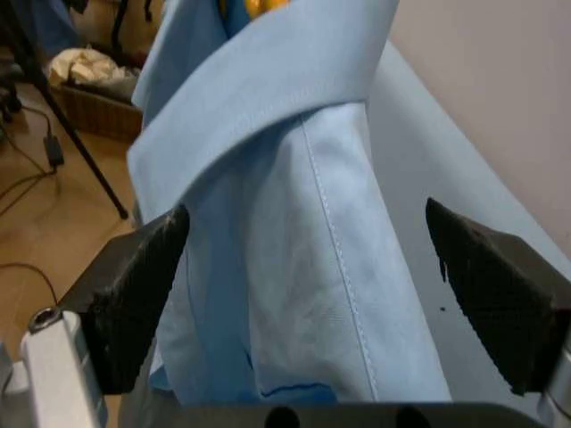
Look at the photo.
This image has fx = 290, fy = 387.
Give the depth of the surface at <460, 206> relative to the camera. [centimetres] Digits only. 58.3
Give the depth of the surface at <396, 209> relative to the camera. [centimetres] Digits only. 73.5
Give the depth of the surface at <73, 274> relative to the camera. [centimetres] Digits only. 150.7
